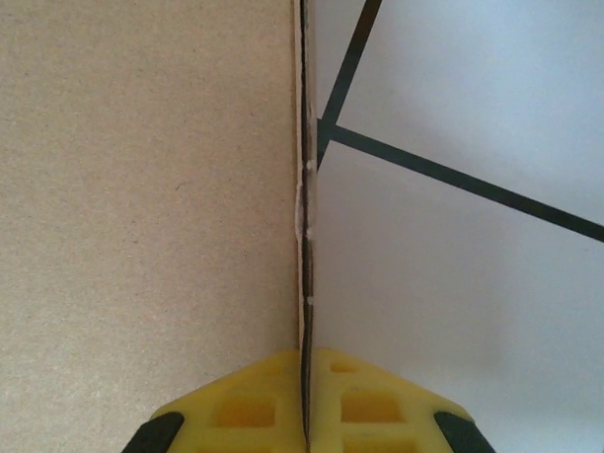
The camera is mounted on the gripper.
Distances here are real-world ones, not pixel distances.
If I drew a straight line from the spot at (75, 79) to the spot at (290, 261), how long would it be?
0.071 m.
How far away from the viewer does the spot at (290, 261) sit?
0.098 m.
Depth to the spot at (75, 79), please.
0.097 m.
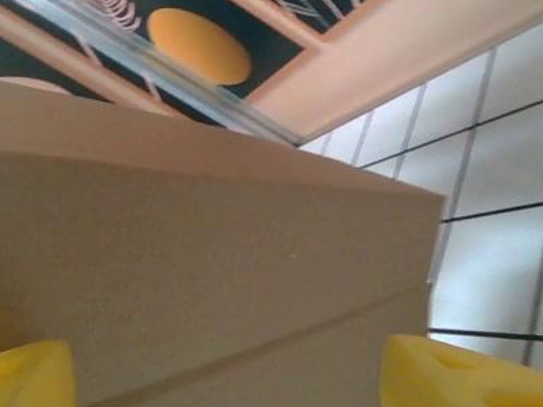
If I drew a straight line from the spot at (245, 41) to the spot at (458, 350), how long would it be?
0.728 m.
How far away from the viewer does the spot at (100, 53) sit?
0.854 m.
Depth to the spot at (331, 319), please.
0.193 m.
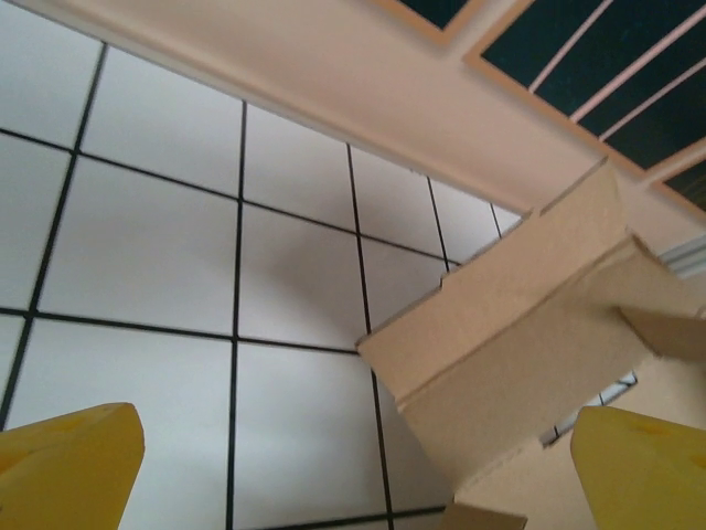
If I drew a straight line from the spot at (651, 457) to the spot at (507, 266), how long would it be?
0.141 m.
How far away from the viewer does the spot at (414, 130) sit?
0.438 m.
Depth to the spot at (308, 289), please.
0.302 m.
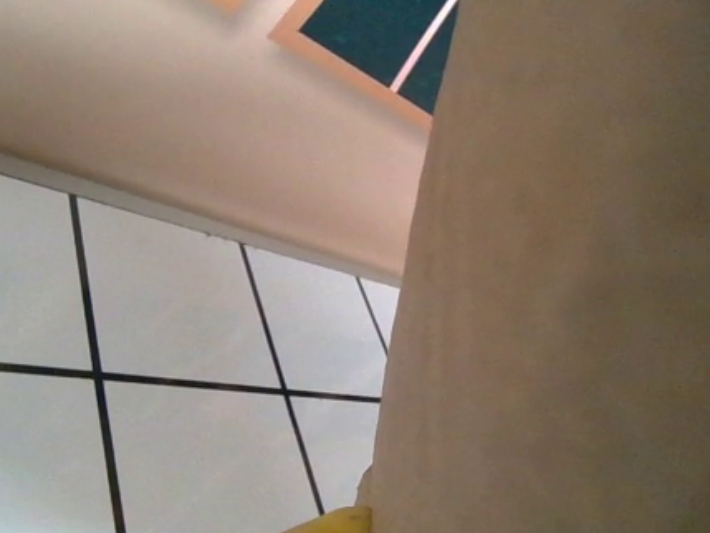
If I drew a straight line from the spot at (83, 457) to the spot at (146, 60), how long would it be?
0.182 m.
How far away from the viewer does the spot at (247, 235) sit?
0.396 m.
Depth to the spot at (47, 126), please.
0.318 m.
